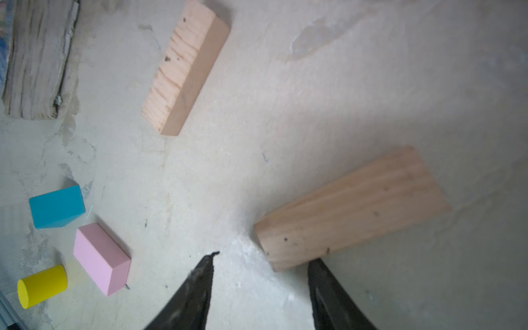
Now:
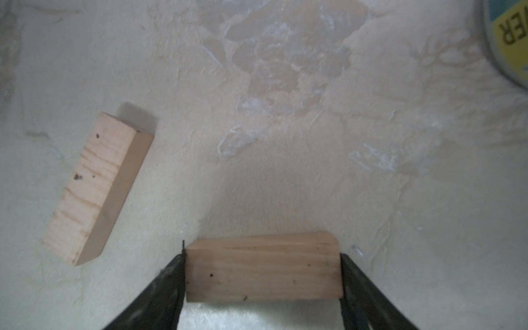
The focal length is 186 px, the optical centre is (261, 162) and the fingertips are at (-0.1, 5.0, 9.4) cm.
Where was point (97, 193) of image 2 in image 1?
[179, 74]
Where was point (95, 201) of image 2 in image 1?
[177, 82]
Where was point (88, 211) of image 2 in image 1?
[171, 89]
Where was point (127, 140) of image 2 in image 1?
[207, 24]
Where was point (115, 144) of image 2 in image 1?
[197, 28]
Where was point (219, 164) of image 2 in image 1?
[289, 62]
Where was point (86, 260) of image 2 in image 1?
[168, 133]
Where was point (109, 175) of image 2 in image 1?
[190, 59]
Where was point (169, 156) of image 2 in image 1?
[241, 51]
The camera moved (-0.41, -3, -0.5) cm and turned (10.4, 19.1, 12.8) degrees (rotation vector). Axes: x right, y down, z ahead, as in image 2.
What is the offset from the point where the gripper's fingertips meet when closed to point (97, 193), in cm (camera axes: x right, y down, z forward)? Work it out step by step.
In image 1: (179, 74)
Lens distortion: small, but non-square pixels can throw off triangulation
Depth ≈ 10.0 cm
Right of the camera ≈ -8.8 cm
Down from the camera ≈ 1.5 cm
From the fingertips = (right, down, depth) - fingertips = (-8.8, 1.5, 10.0) - (-0.1, 5.0, 9.4) = (-8.7, -3.5, 0.6) cm
If I closed now, would that point be between the fingertips? no
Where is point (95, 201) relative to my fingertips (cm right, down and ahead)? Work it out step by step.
In image 1: (177, 82)
Lens distortion: small, but non-square pixels can throw off triangulation
Depth ≈ 10.0 cm
Right of the camera = (x - centre x) × depth / focal length = (95 - 261) × 10.0 / 186 = -8.9 cm
Down from the camera = (y - centre y) × depth / focal length = (201 - 162) × 10.0 / 186 = 2.1 cm
From the fingertips = (right, down, depth) - fingertips = (-8.9, 2.1, 10.0) - (-0.1, 5.0, 9.4) = (-8.8, -2.9, 0.6) cm
If I closed now, would that point be between the fingertips? no
